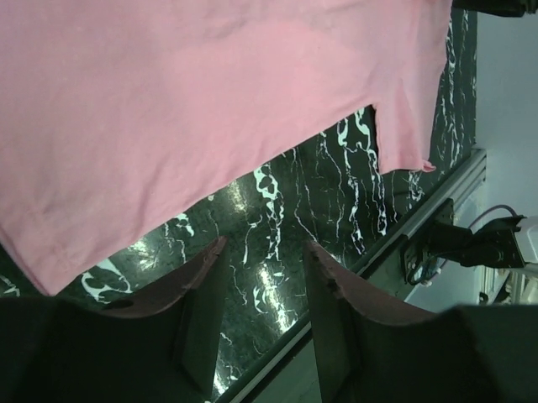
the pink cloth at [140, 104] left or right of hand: left
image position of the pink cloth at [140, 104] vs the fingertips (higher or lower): higher
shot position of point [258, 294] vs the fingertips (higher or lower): lower
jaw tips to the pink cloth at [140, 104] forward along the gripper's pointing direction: 11.9 cm
